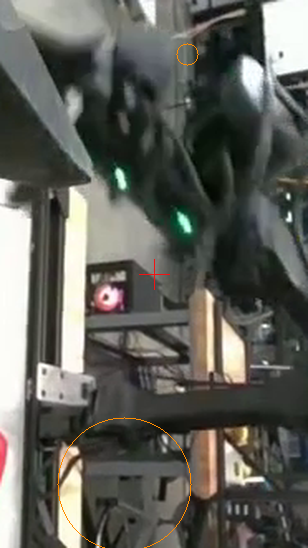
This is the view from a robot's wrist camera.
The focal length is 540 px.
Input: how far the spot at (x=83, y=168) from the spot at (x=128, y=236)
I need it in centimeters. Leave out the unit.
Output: 344
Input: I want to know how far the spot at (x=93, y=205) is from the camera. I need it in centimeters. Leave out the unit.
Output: 303
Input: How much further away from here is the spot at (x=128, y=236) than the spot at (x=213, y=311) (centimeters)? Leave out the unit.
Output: 148
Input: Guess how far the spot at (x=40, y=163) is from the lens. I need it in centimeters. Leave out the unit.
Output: 10
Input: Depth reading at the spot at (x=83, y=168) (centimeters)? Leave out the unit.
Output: 10
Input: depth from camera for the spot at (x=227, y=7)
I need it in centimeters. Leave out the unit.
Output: 503
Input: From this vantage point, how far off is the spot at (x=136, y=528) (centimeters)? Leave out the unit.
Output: 307
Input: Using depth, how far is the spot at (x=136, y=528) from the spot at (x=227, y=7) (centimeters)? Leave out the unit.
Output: 442
